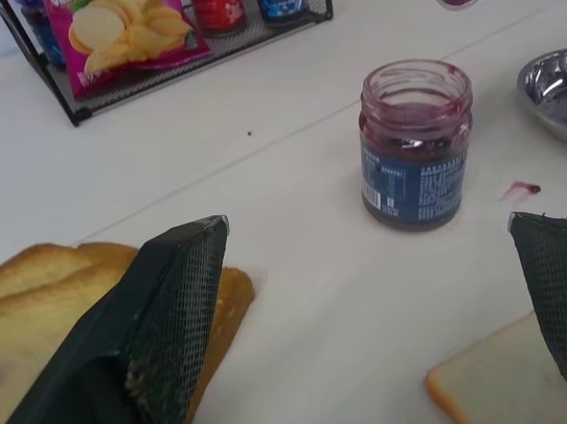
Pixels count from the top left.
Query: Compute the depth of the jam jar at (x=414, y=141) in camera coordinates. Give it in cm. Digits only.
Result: 19.2
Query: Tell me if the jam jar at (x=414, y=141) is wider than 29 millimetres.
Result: yes
